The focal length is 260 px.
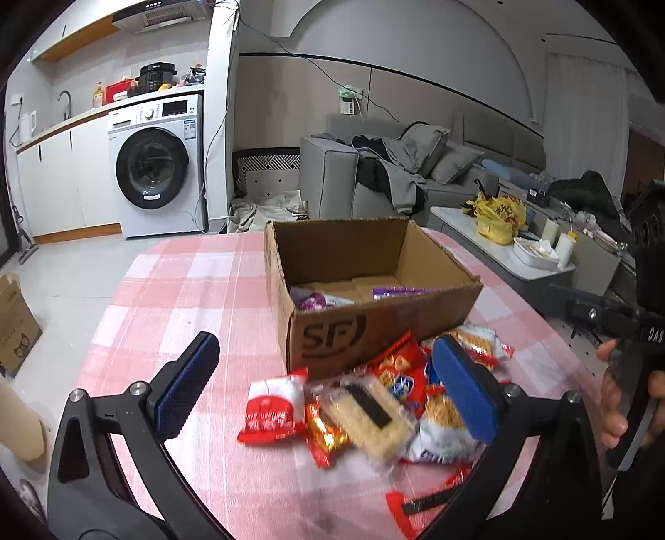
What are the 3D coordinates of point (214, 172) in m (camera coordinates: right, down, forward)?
(-0.821, -0.614, 1.659)

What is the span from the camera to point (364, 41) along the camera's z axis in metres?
2.064

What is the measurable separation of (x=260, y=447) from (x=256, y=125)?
2.702m

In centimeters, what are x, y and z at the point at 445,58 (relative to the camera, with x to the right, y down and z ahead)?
(149.2, -252.2, 224.7)

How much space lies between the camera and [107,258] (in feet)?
4.817

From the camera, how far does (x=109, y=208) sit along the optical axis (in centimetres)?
165.1

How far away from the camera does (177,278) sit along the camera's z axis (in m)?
0.429

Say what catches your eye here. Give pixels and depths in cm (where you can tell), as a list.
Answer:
- open cardboard box [333,337]: 22.9 cm
- washing machine [158,166]: 155.6 cm
- red packet [397,370]: 24.1 cm
- cracker pack [368,413]
- grey sofa [329,180]: 139.9 cm
- table [179,291]: 39.6 cm

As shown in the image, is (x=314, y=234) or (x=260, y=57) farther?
(x=260, y=57)

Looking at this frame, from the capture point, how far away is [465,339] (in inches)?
10.52

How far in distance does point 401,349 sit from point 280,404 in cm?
13.4

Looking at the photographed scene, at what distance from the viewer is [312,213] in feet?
5.624

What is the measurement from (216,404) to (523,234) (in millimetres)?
1621

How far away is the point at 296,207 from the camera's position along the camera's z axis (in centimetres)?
221.9

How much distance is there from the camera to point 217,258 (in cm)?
50.4

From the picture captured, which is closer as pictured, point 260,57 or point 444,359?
point 444,359

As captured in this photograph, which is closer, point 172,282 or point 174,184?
point 172,282

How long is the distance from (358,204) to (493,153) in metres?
2.673
